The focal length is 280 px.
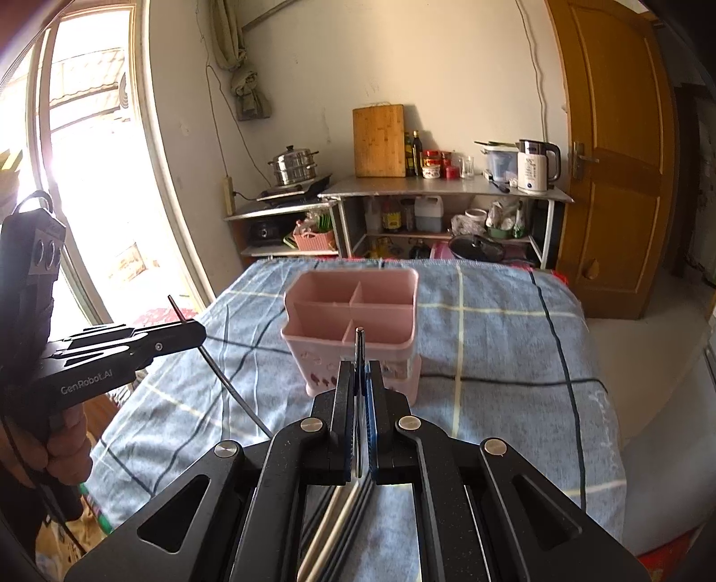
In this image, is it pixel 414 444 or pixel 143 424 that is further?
pixel 143 424

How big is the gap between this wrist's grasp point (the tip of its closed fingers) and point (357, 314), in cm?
18.0

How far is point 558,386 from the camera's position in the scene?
28.1 centimetres

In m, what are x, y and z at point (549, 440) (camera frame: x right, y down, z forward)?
(0.222, 0.160, 0.227)

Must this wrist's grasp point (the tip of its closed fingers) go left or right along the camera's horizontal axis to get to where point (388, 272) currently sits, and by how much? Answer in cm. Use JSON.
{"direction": "right", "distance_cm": 3.7}

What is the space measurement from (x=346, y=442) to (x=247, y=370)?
0.380 metres

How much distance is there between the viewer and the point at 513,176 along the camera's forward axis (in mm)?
1110

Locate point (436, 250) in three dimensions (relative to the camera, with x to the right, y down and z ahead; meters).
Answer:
(0.452, -0.280, 1.477)

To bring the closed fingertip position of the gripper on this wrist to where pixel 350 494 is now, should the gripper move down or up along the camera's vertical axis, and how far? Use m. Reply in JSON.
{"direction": "down", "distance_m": 0.165}

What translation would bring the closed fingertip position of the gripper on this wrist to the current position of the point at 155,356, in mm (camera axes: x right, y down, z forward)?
(-125, -2, 5)

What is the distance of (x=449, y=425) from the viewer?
28.2 centimetres

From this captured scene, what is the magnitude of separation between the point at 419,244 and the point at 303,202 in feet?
2.476

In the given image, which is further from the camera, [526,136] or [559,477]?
[526,136]

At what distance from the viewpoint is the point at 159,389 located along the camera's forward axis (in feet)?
1.266

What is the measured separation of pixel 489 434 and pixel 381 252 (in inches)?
58.23

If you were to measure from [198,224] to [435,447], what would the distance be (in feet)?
5.314

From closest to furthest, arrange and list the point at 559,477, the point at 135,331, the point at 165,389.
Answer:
the point at 135,331
the point at 559,477
the point at 165,389

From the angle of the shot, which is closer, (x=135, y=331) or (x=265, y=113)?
(x=135, y=331)

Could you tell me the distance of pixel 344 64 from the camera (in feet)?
3.909

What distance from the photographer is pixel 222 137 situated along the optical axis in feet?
4.308

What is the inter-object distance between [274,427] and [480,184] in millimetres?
1315

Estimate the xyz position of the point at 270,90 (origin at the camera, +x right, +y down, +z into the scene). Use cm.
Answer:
(-57.4, -140.5, 137.7)

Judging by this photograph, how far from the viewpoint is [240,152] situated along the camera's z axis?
1.471m

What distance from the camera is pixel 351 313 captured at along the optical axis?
1.015ft

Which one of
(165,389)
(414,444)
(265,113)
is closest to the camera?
(414,444)

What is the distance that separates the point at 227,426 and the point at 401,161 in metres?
1.507

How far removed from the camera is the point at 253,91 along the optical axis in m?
1.346
